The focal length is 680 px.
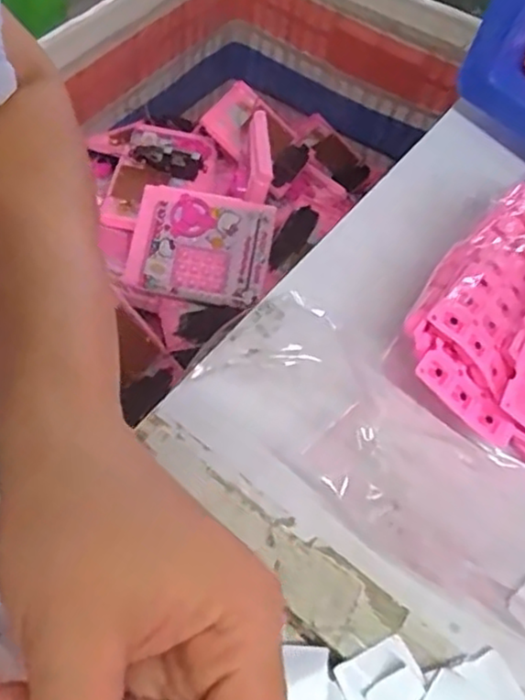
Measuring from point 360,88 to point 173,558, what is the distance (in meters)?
1.105

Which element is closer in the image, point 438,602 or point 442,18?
point 438,602

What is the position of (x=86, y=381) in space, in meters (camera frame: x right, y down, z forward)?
(-0.057, 0.009, 0.220)

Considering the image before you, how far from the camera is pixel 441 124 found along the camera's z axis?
1.568 feet

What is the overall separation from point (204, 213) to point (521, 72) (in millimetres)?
422

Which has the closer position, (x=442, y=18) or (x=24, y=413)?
(x=24, y=413)

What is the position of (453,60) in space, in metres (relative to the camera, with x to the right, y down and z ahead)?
(0.292, -0.446, 1.019)

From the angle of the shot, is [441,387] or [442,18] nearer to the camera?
[441,387]

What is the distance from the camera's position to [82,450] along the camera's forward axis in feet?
0.664

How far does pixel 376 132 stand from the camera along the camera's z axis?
120.3 centimetres

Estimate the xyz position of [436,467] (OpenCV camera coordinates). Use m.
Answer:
(0.077, 0.050, 0.327)

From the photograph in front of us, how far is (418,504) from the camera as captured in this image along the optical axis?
1.048 ft

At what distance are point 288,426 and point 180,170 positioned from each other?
671mm

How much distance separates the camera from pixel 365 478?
1.045 ft

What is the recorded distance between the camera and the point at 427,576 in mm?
304

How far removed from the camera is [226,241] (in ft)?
2.601

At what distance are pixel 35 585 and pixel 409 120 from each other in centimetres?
110.9

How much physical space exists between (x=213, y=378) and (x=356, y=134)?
99.9 cm

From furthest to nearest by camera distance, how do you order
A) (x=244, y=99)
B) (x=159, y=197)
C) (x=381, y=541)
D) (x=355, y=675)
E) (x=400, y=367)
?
(x=244, y=99), (x=159, y=197), (x=400, y=367), (x=381, y=541), (x=355, y=675)

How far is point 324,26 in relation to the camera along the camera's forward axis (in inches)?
43.28

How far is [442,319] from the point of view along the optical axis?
31.0cm

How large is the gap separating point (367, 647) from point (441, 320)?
134 mm

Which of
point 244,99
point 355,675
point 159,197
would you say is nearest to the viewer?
point 355,675
